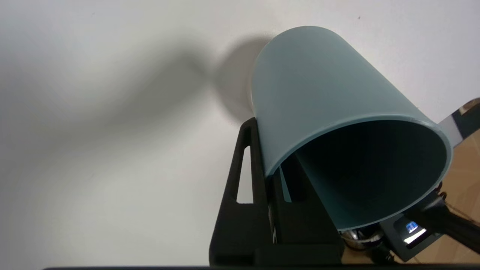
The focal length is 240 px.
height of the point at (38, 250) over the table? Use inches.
About 0.0 inches
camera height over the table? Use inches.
About 12.3 inches
